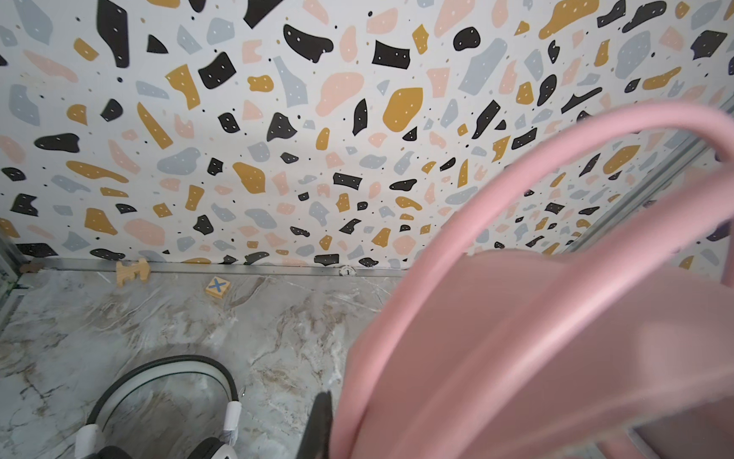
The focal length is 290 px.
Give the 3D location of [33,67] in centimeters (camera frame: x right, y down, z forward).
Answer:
(-36.0, -16.4, 29.5)

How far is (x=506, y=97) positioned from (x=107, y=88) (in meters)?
0.542

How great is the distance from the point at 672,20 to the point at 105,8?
0.721 m

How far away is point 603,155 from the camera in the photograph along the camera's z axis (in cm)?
61.3

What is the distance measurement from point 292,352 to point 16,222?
45.4 centimetres

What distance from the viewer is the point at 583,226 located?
2.531 ft

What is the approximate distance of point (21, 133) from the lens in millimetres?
327

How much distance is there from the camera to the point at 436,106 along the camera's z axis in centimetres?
45.6

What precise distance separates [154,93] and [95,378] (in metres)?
0.359

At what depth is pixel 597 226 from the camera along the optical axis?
2.514 feet

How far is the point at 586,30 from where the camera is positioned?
0.441 metres

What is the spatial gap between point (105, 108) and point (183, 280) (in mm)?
267

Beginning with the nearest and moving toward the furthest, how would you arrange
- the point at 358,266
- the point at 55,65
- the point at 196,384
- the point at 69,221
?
the point at 55,65 < the point at 196,384 < the point at 69,221 < the point at 358,266

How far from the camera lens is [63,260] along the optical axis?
44.8 cm

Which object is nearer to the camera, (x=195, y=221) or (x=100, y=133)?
(x=100, y=133)

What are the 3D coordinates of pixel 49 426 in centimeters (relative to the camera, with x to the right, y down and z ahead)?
(-38.5, 22.2, 30.3)

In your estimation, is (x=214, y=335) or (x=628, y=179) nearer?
(x=214, y=335)

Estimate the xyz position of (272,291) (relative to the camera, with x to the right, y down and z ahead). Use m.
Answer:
(-0.182, 0.112, 0.529)

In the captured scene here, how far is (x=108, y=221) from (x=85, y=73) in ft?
0.716

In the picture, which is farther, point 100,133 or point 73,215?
point 73,215

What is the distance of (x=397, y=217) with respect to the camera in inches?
23.46

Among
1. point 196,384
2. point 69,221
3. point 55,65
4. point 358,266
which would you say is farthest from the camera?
point 358,266

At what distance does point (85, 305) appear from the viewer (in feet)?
1.330
